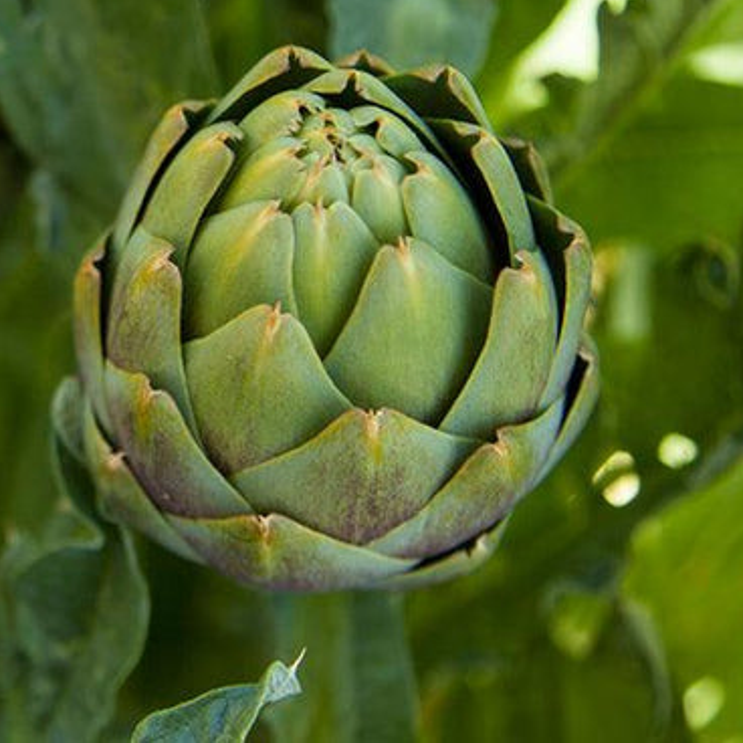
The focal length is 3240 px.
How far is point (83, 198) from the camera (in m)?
0.655
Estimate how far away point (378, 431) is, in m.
0.543
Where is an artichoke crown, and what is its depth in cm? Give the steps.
Position in the image: (330, 328)
Edges: (215, 564), (459, 75)
Size in pixels = √((459 - 215)² + (564 - 75)²) = 546 px
Physical size ≈ 9.4 cm
Depth = focal length · physical size / size in pixels = 3240 · 9.4 / 546 = 55.8 cm
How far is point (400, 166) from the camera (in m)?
0.566
